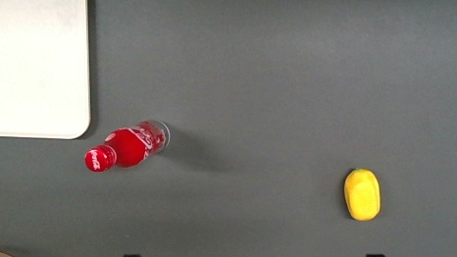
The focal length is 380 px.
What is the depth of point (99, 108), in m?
0.589
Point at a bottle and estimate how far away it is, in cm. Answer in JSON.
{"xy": [127, 146], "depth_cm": 46.3}
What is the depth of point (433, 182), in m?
0.599
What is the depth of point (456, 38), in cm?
57.0
